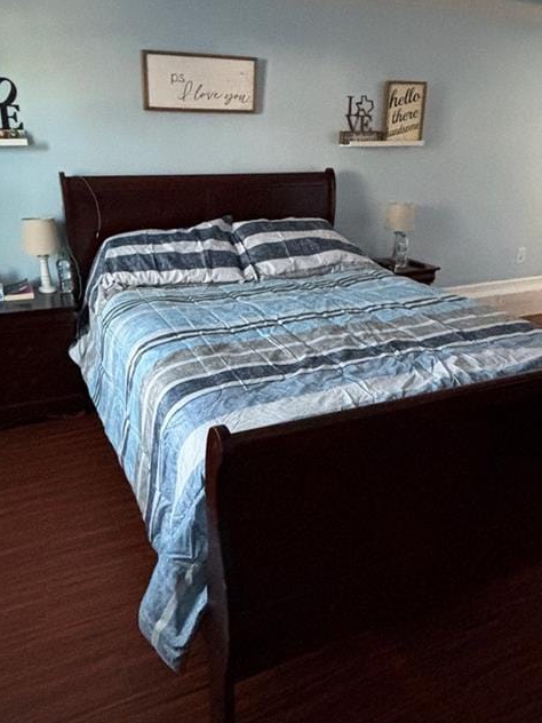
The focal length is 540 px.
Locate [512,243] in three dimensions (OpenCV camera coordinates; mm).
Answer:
(1955, -961, 4429)

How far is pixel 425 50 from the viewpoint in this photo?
11.4ft

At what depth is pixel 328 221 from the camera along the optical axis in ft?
11.2

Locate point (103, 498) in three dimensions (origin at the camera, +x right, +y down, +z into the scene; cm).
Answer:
(-69, 56, 221)

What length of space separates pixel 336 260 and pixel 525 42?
2.40 metres

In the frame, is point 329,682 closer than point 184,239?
Yes

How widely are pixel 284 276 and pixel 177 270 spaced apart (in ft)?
1.84

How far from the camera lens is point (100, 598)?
1741 mm

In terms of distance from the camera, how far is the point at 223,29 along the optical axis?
2884 mm

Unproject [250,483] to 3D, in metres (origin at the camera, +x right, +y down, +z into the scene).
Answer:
(-0.04, 0.24, 1.07)

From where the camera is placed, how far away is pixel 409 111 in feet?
11.6

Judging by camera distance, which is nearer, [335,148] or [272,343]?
[272,343]

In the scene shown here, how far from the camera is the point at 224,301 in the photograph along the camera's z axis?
7.87ft

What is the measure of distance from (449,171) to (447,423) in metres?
3.21

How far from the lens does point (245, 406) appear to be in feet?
4.78

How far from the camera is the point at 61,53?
2601 mm

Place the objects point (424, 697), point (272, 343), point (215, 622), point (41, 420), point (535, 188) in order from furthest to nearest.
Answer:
1. point (535, 188)
2. point (41, 420)
3. point (272, 343)
4. point (424, 697)
5. point (215, 622)

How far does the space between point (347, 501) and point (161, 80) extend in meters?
2.54

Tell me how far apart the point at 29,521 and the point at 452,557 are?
154 centimetres

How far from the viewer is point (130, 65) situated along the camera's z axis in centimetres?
275

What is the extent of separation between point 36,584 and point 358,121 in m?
3.10

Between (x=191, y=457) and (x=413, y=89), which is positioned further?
(x=413, y=89)

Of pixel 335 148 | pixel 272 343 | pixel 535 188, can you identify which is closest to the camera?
pixel 272 343
